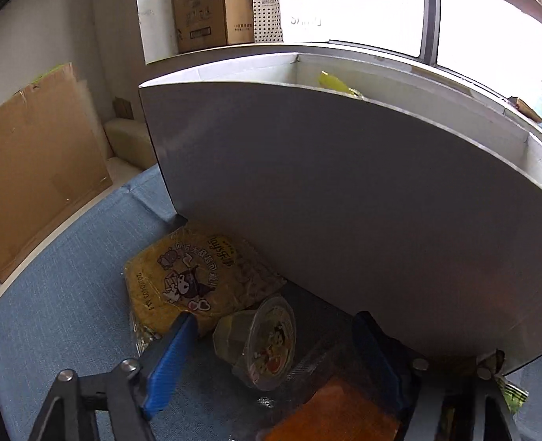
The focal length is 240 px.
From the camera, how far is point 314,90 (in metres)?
0.072

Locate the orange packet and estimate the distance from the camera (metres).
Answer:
(332,432), 0.077 metres

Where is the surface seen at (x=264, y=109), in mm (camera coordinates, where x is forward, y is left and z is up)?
(89, 3, 44)

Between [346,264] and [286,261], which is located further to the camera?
[286,261]

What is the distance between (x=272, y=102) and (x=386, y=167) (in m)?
0.047

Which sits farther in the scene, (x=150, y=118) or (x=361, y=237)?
(x=150, y=118)

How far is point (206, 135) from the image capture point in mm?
120

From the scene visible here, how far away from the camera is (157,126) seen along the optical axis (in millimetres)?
145

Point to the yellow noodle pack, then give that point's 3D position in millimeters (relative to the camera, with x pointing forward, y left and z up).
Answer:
(194,282), at (136, 46, -36)

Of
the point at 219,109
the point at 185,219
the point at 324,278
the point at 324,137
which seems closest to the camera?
the point at 324,137

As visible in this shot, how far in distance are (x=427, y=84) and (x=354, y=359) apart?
25.8cm

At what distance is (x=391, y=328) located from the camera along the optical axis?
0.116 metres

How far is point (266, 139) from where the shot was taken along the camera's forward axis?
0.323 feet

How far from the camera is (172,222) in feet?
0.670

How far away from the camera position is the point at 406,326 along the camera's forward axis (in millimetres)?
107

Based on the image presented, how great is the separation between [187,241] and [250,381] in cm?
10.2

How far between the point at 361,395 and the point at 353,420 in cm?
1.4

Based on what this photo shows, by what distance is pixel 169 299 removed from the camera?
0.129m

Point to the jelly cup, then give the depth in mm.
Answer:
(261, 345), 99 mm

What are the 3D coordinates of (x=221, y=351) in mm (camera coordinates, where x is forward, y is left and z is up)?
(109, 26, -66)
